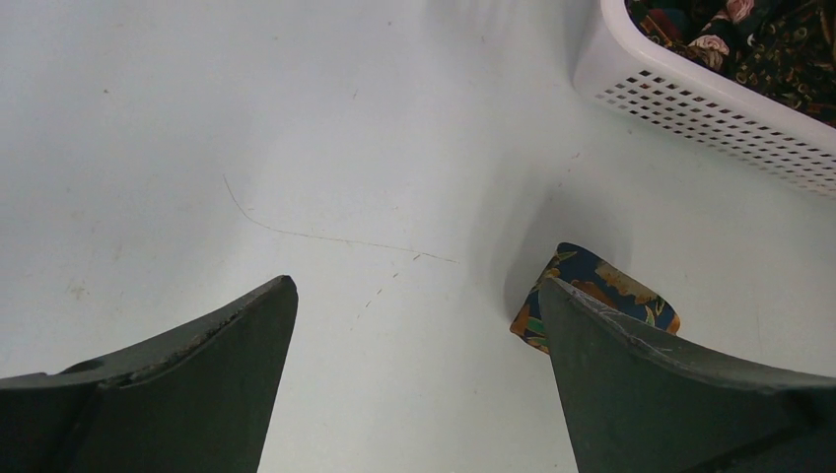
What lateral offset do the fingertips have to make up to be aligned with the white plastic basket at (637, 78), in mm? right: 147mm
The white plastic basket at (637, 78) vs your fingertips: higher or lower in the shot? higher
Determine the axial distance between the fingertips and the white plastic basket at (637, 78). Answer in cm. approx. 17.7cm
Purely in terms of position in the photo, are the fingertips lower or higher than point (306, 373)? higher
